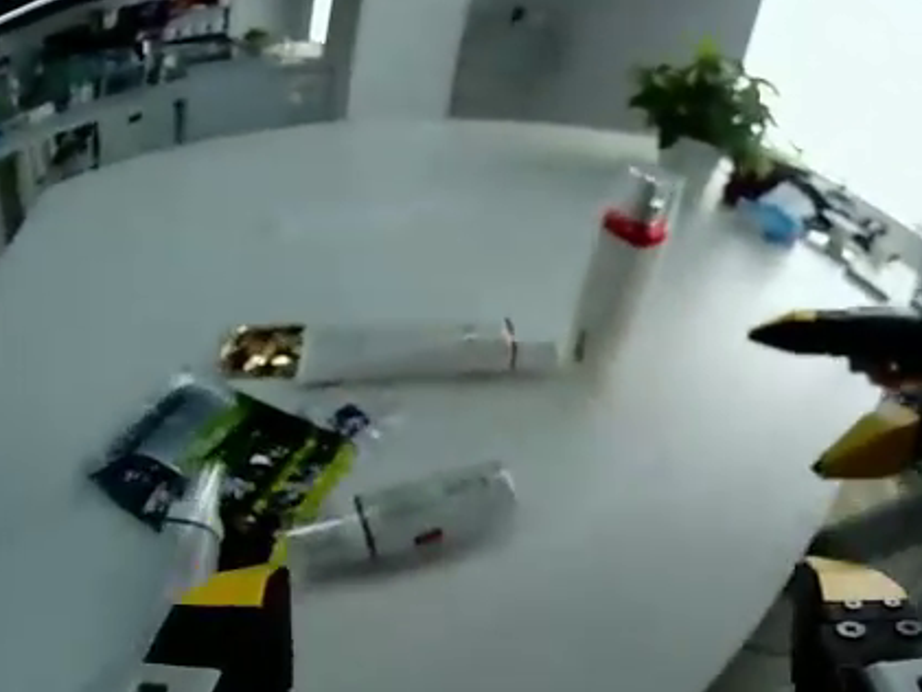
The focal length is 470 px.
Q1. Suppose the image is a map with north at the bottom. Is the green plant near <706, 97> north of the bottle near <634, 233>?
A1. No

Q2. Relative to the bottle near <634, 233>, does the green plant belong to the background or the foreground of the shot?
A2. The background

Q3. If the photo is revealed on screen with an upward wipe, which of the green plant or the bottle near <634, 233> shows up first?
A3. The bottle

